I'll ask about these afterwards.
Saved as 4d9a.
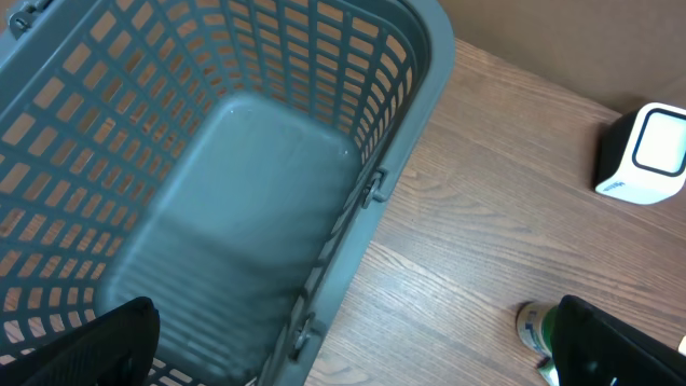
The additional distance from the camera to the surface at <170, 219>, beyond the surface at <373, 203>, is 24.7 centimetres.
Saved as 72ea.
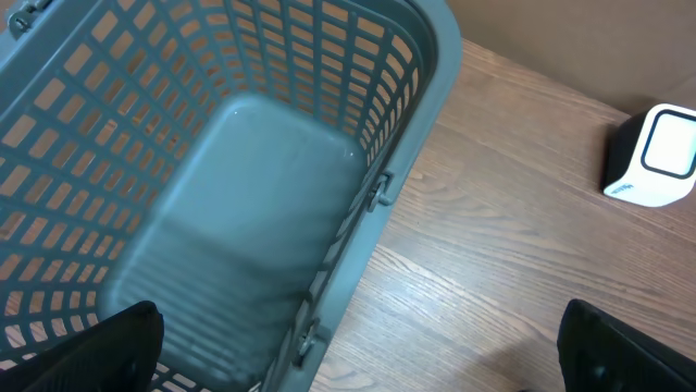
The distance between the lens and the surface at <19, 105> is 24.8 centimetres.
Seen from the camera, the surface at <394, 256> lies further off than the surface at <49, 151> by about 20.0 centimetres.
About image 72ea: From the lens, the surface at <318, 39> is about 33.6 centimetres away.
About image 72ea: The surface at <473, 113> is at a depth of 55.6 centimetres.
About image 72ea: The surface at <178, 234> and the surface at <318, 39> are 30.8 centimetres apart.
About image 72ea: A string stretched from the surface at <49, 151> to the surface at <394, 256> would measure 39.1 centimetres.
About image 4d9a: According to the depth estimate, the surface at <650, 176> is 46.5 centimetres from the camera.
